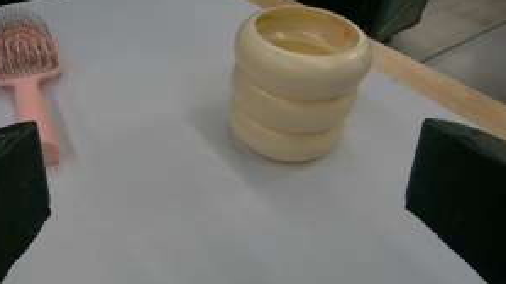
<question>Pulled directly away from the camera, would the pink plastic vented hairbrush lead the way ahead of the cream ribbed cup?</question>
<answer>yes</answer>
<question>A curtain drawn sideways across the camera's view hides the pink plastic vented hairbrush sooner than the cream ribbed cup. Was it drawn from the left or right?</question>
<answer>left</answer>
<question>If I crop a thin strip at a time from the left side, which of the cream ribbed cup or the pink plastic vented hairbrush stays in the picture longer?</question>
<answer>the cream ribbed cup</answer>
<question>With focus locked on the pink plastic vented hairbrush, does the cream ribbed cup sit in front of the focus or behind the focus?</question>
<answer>in front of the focus</answer>
